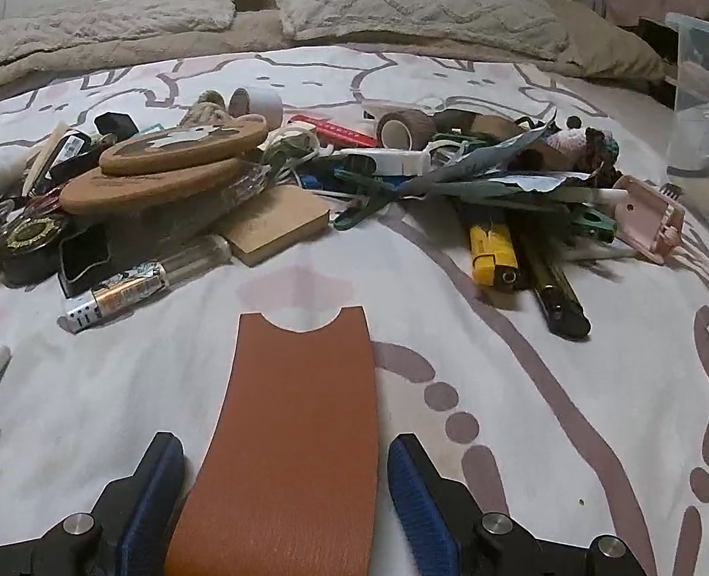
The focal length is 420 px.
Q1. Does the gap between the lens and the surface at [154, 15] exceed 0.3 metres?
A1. yes

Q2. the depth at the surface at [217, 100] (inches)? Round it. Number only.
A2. 12

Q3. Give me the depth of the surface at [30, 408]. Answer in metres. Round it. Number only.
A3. 0.11

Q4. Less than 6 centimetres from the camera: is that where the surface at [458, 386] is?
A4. no

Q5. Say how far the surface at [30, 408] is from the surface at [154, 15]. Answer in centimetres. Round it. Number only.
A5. 84

